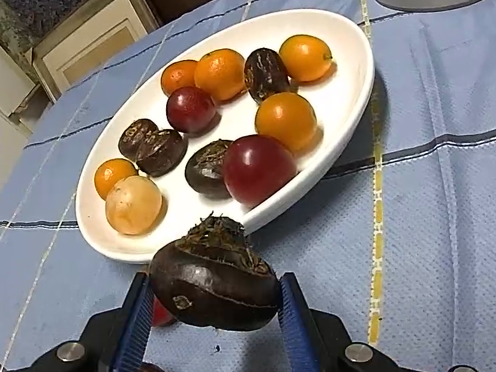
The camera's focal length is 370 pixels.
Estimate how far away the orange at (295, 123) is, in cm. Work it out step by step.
Real size ~ 3.8 cm
Opposite edges: (260, 104), (316, 135)
Size in pixels = sqrt((316 - 260)**2 + (135 - 104)**2) = 64 px
Distance = focal length * real size / size in pixels = 370 * 3.8 / 64 = 22.0 cm
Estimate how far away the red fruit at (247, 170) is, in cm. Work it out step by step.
Real size ~ 3.8 cm
Opposite edges: (227, 187), (282, 145)
Size in pixels = sqrt((282 - 227)**2 + (187 - 145)**2) = 69 px
Distance = focal length * real size / size in pixels = 370 * 3.8 / 69 = 20.4 cm
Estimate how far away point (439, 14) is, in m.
0.24
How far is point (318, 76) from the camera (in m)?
0.25
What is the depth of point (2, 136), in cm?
132.7
